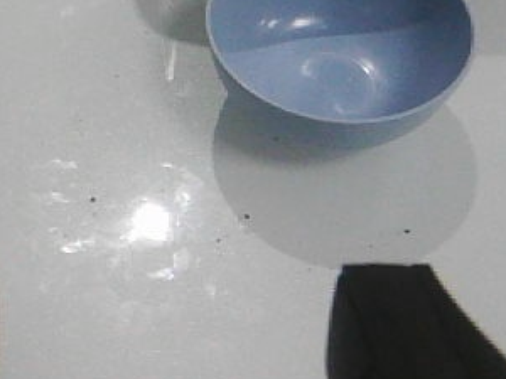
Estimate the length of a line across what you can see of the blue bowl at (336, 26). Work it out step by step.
Physical span ≈ 13.3 cm
Opposite edges: (208, 27), (471, 27)
Span in pixels = 471 − 208 = 263 px
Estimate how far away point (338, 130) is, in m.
0.39
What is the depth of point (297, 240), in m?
0.41
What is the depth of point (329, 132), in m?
0.39
